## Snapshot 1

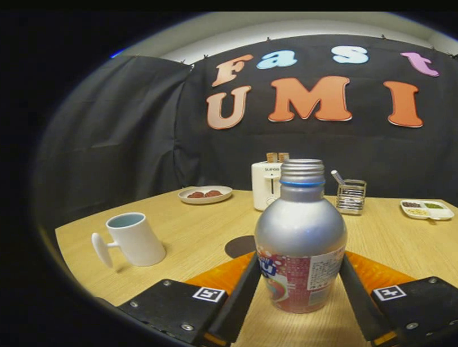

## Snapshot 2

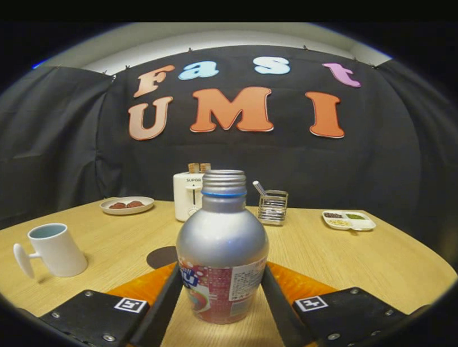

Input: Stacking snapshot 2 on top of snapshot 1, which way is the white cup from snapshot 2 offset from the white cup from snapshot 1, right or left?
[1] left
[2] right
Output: [1]
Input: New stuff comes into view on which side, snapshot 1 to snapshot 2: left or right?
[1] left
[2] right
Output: [2]
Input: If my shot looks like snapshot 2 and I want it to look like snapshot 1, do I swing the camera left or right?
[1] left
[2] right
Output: [1]
